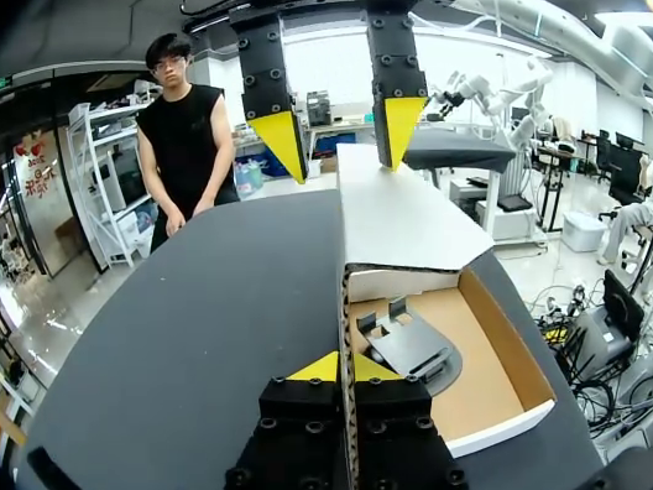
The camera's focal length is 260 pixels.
Judging from the image, how far is the stand located at x=408, y=345 from the spot at pixel x=250, y=111, in centimeters?
Answer: 18.6
Answer this for the image: the spot at pixel x=273, y=340 closer to the camera than the stand located at x=408, y=345?
Answer: no
Compute the depth of the spot at pixel x=437, y=47 in camera coordinates. (in centimeters)
Answer: 336.0
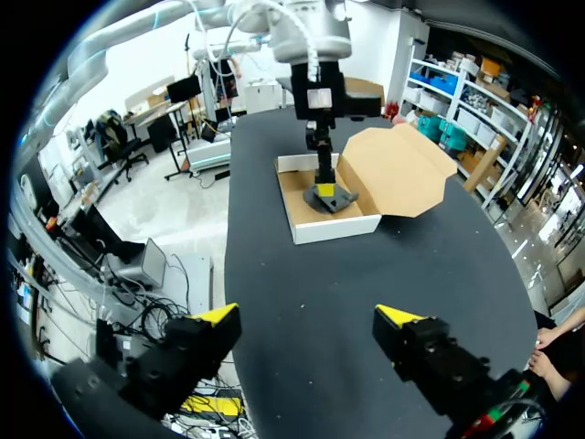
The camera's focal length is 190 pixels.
Judging from the image, how far is the spot at pixel x=229, y=333 from the spot at pixel x=166, y=188, in centimeters?
Answer: 206.4
Answer this for the image: the spot at pixel x=166, y=188 closer to the camera than the spot at pixel x=360, y=137?
Answer: no
Compute the depth of the spot at pixel x=229, y=333 in camera coordinates. (in centimeters)
Answer: 8.9
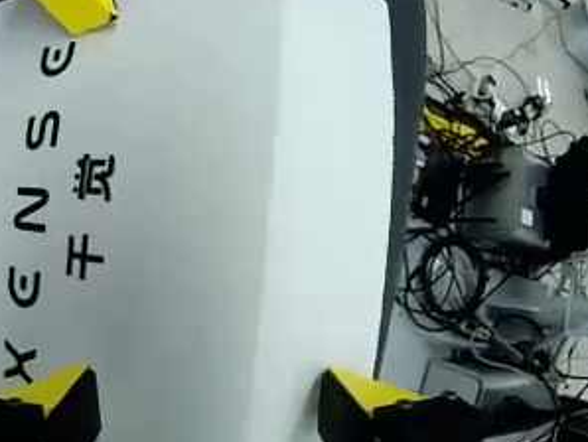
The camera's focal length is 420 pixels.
Judging from the image, how far is the spot at pixel x=40, y=304 from the lid located at x=208, y=152, in centimeters?
Answer: 7.1
Compute the depth of the lid located at x=208, y=152 in camera coordinates. (in centimeters)
Answer: 10.7
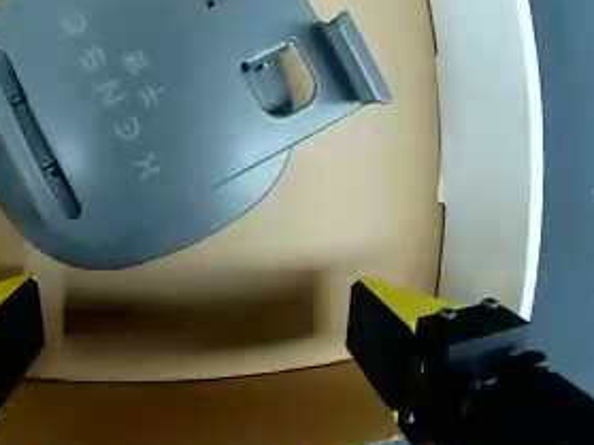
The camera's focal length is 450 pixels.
Judging from the image, how far is the spot at pixel x=90, y=245 from the spot at pixel x=294, y=11, in centimeters?
Answer: 6.7
Compute the depth of the spot at pixel x=294, y=11 in camera coordinates. (in centimeters)
Answer: 8.8
